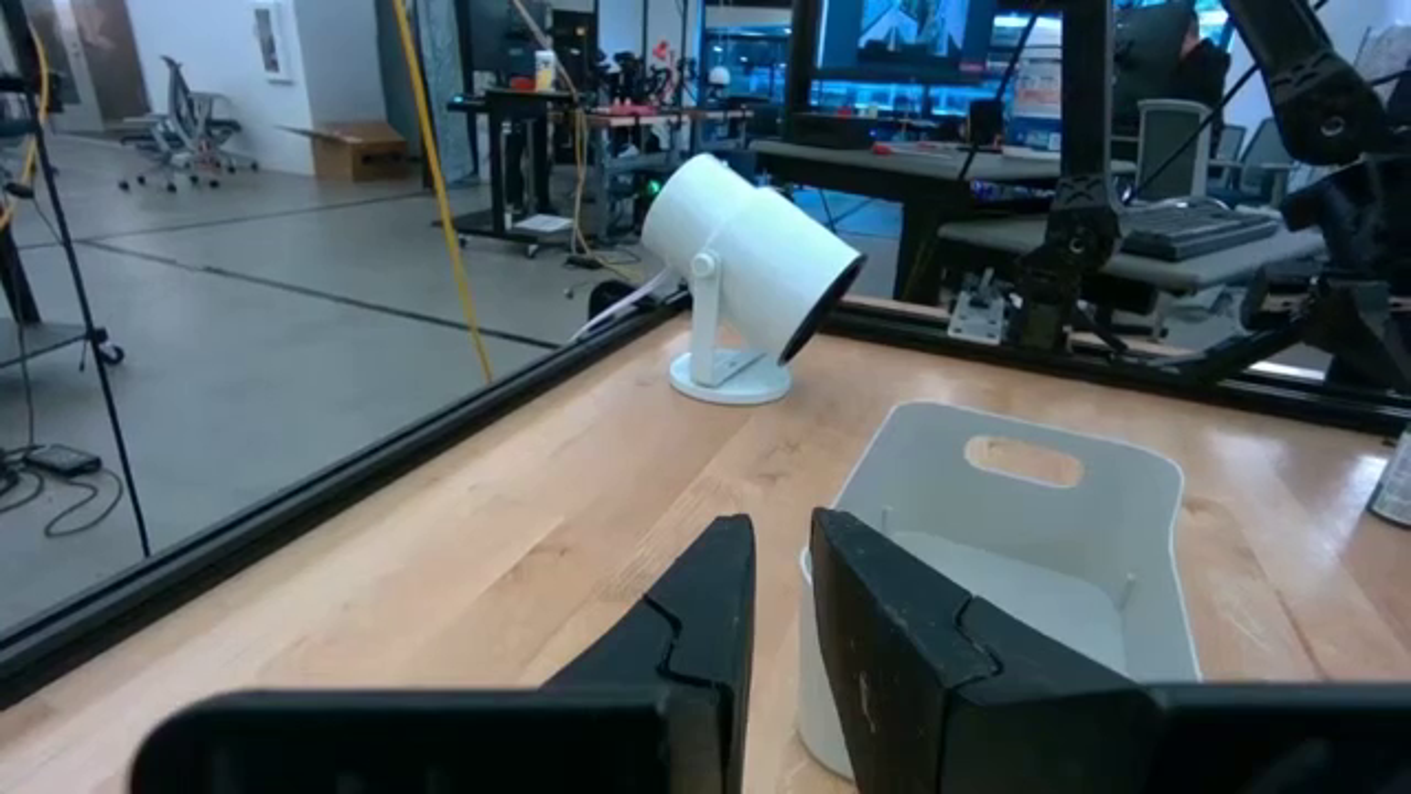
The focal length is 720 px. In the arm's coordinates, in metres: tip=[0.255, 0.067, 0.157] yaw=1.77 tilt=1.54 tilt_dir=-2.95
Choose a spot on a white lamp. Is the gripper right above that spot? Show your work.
White lamp: at (739, 265)
Where the gripper would land: below the picture
Gap right in the picture ≈ 0.013 m
Gap up in the picture ≈ 0.434 m
Picture right, in the arm's axes = (cos(yaw), sin(yaw)) = (cos(1.77), sin(1.77)) = (-0.198, 0.980)
Picture up, in the arm's axes = (-sin(yaw), cos(yaw)) = (-0.980, -0.198)
Move = gap right * picture right + gap up * picture up = 0.013 * (-0.198, 0.980) + 0.434 * (-0.980, -0.198) = (-0.428, -0.073) m
New position = tip + move = (0.255, 0.067) + (-0.428, -0.073) = (-0.173, -0.006) m
Distance to move = sqrt((-0.428)^2 + (-0.073)^2) = 0.434 m
Lined up (within 0.02 m)? 0.434 >= 0.02, so no
